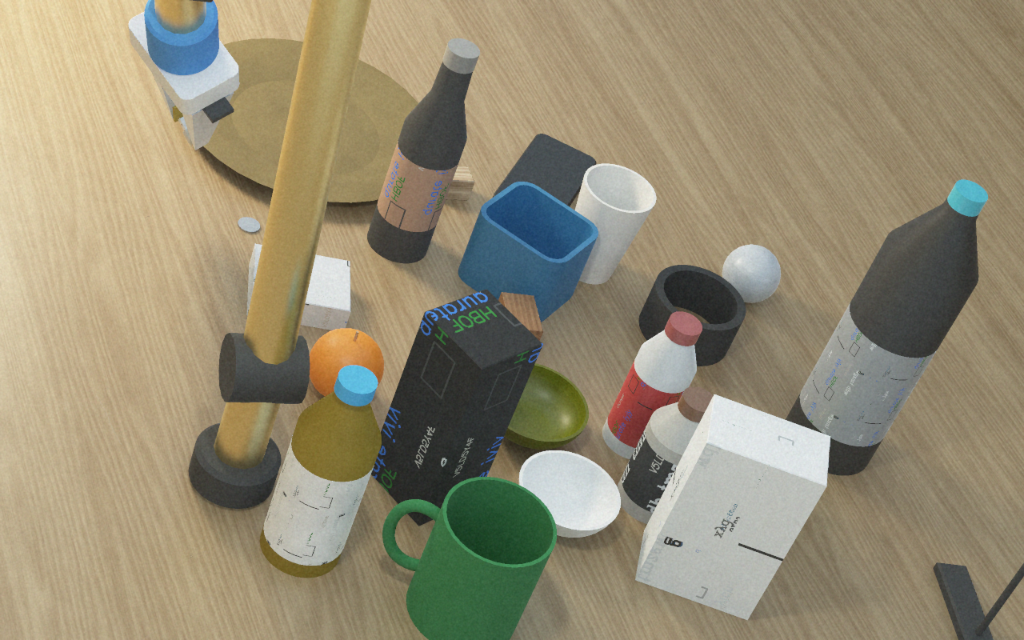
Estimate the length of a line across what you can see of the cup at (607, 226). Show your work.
Real size ≈ 6.3 cm
Edge pixels: (576, 207), (631, 241)
Size in the image = √((631 − 576)² + (241 − 207)²) = 65 px
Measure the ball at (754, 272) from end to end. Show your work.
Real size ≈ 5.7 cm
Edge pixels: (734, 250), (772, 293)
Size in the image = √((772 − 734)² + (293 − 250)²) = 57 px
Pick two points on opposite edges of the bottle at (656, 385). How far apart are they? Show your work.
Real size ≈ 5.0 cm
Edge pixels: (628, 371), (680, 397)
Size in the image = √((680 − 628)² + (397 − 371)²) = 58 px
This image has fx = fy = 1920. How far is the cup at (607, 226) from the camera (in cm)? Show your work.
Distance = focal length × real size ÷ size in the image = 1920 × 6.3 ÷ 65 = 186.1 cm
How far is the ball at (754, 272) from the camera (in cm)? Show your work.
Distance = focal length × real size ÷ size in the image = 1920 × 5.7 ÷ 57 = 192.0 cm
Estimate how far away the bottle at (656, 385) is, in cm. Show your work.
Distance = focal length × real size ÷ size in the image = 1920 × 5.0 ÷ 58 = 165.5 cm
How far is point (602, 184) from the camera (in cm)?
188.8
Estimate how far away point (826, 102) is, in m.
2.299
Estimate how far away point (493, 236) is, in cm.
179.6
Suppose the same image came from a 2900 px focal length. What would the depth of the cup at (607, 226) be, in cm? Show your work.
Distance = focal length × real size ÷ size in the image = 2900 × 6.3 ÷ 65 = 281.1 cm
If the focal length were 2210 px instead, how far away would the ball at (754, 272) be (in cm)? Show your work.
Distance = focal length × real size ÷ size in the image = 2210 × 5.7 ÷ 57 = 221.0 cm
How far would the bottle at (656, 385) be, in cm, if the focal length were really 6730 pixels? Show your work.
Distance = focal length × real size ÷ size in the image = 6730 × 5.0 ÷ 58 = 580.2 cm
